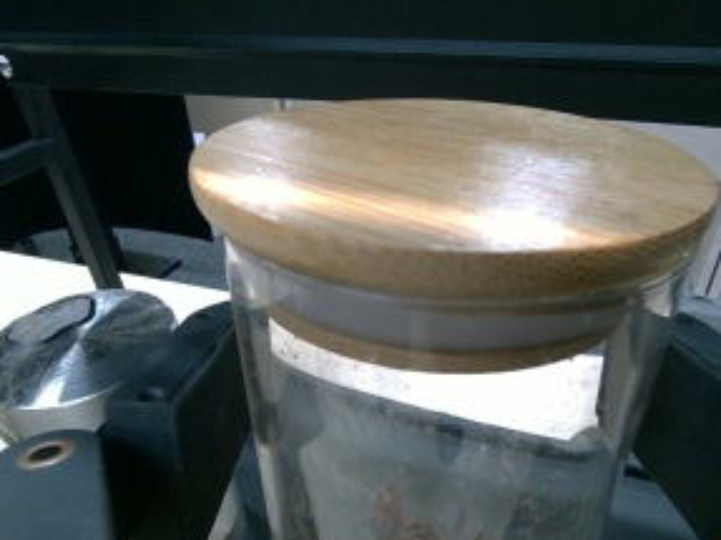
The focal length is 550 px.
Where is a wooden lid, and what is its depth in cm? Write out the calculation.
Position in the image: (471, 202)
Edges: (193, 181), (709, 218)
Apparent size = √((709 − 193)² + (218 − 181)²) = 517 px
Physical size ≈ 4.9 cm
Distance from the camera = focal length × physical size ÷ apparent size = 550 × 4.9 ÷ 517 = 5.2 cm
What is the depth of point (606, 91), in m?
0.16
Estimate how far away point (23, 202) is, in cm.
125.3
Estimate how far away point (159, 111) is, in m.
1.16
